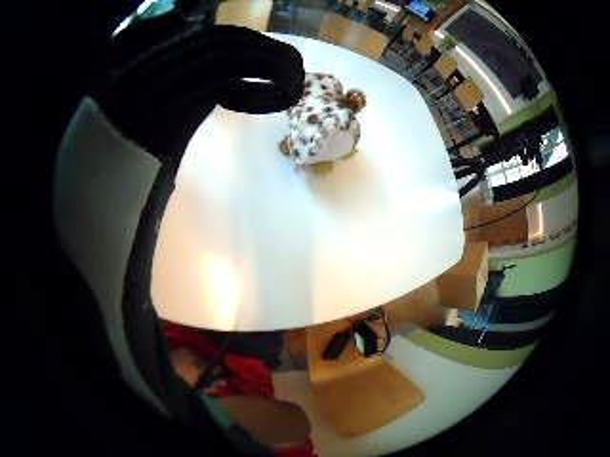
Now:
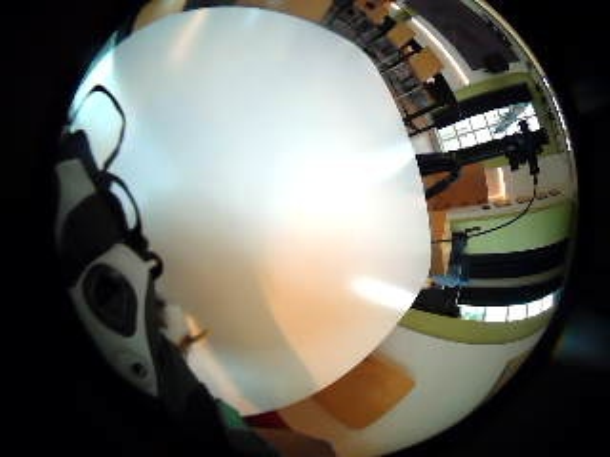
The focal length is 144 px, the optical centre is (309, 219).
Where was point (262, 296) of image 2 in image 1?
[360, 183]
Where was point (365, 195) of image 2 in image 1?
[412, 162]
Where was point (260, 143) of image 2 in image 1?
[364, 125]
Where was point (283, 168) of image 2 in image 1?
[373, 137]
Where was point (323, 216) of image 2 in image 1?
[390, 162]
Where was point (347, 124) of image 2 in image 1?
[402, 129]
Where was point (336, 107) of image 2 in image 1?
[396, 119]
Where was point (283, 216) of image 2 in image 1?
[373, 154]
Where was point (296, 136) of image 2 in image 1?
[378, 127]
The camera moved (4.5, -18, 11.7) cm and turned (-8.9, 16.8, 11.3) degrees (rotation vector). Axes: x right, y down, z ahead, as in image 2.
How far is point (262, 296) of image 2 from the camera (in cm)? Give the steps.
In image 1: (360, 183)
Lens distortion: too large to triangulate
Depth ≈ 11.8 cm
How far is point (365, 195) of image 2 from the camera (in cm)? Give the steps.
In image 1: (412, 162)
Lens distortion: too large to triangulate
Depth ≈ 18.1 cm
